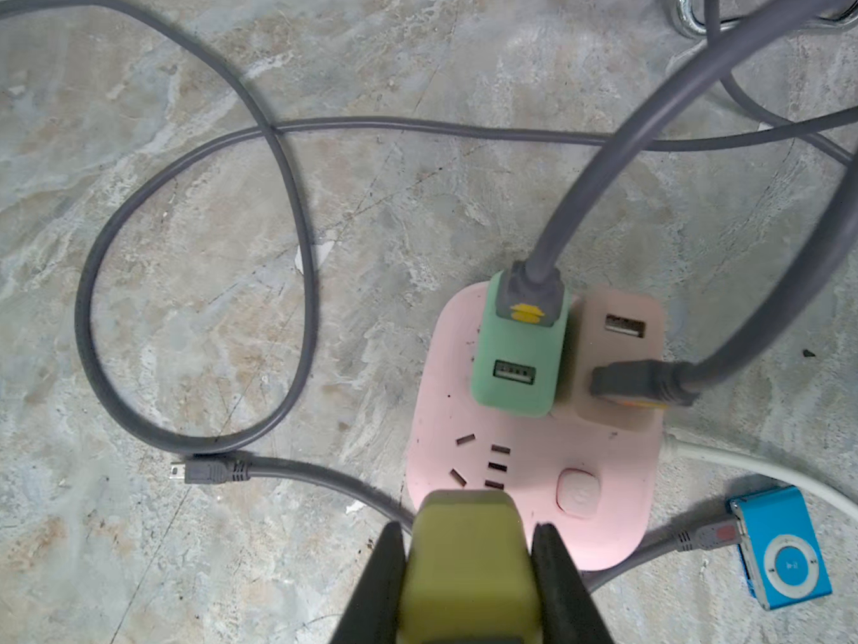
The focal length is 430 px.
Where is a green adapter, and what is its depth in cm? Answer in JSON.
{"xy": [516, 366], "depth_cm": 13.1}
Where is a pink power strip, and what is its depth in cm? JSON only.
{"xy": [575, 472], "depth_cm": 15.9}
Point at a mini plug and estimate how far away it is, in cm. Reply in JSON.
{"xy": [617, 321], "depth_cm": 13.4}
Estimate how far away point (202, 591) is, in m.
0.18
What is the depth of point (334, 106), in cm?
23.2
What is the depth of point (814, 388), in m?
0.21
